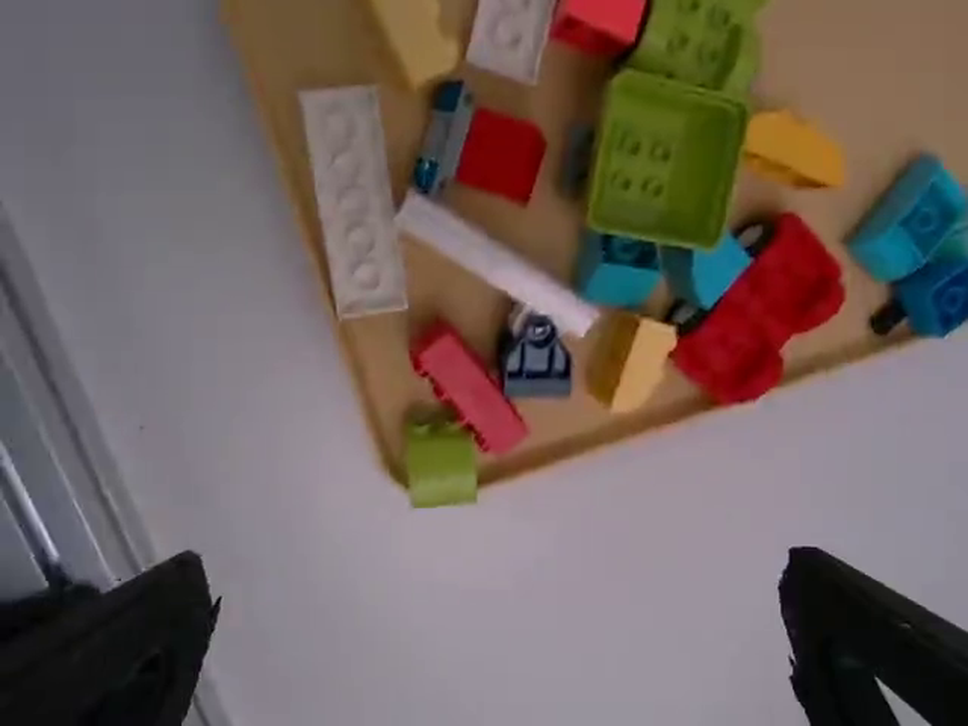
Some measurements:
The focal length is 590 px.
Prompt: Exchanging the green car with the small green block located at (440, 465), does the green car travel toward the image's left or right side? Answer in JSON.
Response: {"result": "left"}

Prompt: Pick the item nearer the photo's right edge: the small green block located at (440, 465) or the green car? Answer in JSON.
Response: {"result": "the green car"}

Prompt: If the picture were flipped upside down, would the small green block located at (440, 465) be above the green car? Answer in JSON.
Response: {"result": "yes"}

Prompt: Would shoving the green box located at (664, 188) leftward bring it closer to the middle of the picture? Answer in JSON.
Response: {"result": "yes"}

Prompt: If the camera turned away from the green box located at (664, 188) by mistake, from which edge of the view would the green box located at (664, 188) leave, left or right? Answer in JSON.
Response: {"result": "right"}

